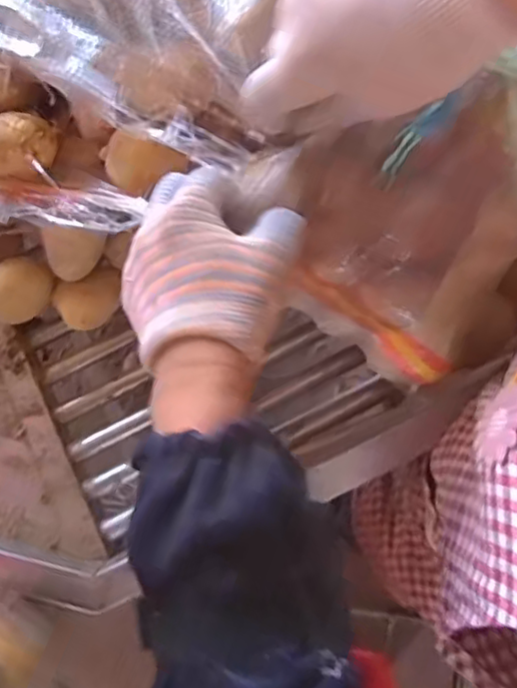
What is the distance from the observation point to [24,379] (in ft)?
1.786

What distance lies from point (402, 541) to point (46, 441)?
311mm

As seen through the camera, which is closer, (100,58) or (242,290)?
(242,290)

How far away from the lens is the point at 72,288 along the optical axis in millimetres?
516

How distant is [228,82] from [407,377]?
0.258 m

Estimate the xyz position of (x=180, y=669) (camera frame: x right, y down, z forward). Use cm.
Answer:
(-3.4, 13.0, 28.2)

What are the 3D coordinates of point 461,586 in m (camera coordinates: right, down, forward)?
(0.095, 0.114, 0.350)

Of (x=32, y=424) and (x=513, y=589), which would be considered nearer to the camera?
(x=513, y=589)

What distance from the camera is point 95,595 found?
0.486m

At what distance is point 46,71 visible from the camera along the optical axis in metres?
0.382

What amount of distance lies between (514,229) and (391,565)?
31.3 cm

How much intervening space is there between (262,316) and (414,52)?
0.433ft

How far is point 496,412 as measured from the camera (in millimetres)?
318

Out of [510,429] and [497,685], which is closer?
[510,429]

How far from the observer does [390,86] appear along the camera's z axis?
0.886 ft

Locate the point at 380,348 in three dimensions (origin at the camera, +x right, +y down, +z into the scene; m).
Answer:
(0.084, 0.000, 0.485)

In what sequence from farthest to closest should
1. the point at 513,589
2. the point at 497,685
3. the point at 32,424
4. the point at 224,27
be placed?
the point at 32,424 → the point at 497,685 → the point at 224,27 → the point at 513,589

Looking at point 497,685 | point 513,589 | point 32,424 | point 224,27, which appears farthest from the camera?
point 32,424

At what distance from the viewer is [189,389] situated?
0.309 meters

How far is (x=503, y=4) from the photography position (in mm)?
238

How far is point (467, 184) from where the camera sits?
41.1 centimetres

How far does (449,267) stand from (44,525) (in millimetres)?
366

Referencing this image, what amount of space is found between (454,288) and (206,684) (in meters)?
0.283
